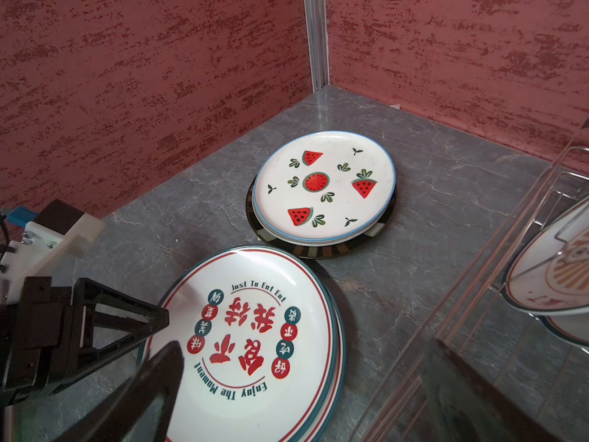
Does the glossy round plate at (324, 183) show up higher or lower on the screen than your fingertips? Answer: higher
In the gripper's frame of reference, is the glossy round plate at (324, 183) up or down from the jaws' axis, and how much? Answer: down: 3.7 centimeters
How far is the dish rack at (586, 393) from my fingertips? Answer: 28.5 centimeters
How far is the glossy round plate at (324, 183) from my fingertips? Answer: 29.8 centimeters
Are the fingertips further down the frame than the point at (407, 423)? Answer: no
